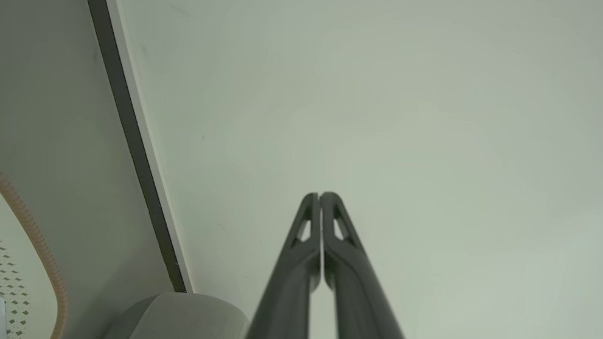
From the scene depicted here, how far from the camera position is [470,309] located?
37.48 inches

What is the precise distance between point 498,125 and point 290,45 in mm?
517

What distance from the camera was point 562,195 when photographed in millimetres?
739

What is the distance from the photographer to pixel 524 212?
772 millimetres

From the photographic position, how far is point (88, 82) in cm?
64.5

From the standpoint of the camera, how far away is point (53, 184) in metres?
0.562

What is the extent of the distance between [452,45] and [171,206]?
0.820 meters

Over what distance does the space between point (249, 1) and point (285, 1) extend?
7.2 cm

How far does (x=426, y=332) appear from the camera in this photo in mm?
1021

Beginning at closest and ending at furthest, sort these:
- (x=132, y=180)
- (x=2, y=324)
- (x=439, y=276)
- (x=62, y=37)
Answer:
1. (x=2, y=324)
2. (x=62, y=37)
3. (x=132, y=180)
4. (x=439, y=276)

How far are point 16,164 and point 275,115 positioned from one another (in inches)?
18.99

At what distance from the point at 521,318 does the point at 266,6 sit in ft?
4.034

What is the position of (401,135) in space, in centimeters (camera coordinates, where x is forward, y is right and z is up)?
(71.1, 24.3, 8.3)

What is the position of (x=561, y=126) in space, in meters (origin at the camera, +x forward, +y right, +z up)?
(0.665, 0.618, 0.104)

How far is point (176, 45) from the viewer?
661mm

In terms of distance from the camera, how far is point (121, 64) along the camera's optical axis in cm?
67.4

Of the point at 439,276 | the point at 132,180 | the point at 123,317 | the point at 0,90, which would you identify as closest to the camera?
the point at 0,90

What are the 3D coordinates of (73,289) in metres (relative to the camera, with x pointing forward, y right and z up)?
(0.603, -0.467, -0.246)

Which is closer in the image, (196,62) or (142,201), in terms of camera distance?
(196,62)

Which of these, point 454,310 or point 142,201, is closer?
point 142,201

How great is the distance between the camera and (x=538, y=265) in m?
0.847

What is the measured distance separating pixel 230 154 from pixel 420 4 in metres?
0.543

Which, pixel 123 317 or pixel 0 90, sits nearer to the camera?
pixel 0 90
